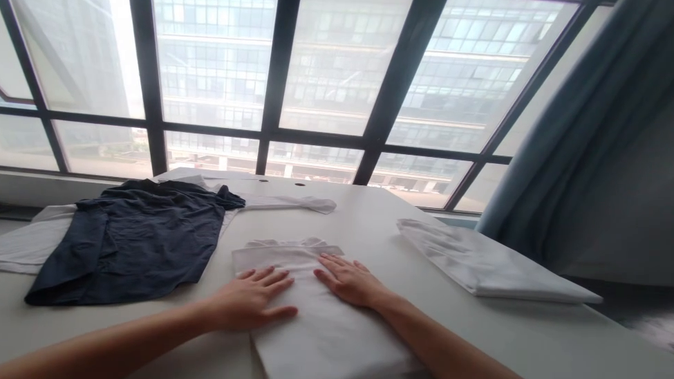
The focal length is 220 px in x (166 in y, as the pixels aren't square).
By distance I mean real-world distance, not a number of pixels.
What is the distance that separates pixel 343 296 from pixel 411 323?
9.9cm

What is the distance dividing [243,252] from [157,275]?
0.166 metres

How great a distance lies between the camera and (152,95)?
49.62 inches

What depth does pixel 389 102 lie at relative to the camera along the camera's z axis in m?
1.735

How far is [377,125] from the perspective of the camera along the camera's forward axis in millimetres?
1778

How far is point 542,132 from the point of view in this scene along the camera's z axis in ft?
6.872

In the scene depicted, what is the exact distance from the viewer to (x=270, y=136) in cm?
156.8

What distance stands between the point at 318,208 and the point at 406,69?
1.452 metres

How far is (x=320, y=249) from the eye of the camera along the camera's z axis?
51.5 cm

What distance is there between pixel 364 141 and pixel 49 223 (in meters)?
1.771

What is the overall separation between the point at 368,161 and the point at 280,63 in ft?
3.486

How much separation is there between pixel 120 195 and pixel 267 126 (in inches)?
47.19

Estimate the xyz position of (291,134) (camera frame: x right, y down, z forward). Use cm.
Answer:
(-33.8, -53.7, 164.3)

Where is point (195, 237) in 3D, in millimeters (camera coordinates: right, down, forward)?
(-332, 150, 450)

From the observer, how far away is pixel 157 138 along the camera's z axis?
1.379 metres

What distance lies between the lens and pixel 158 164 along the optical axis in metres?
1.465

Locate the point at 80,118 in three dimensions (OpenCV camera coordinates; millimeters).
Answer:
(-1803, -710, 1184)

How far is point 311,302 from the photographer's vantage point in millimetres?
342
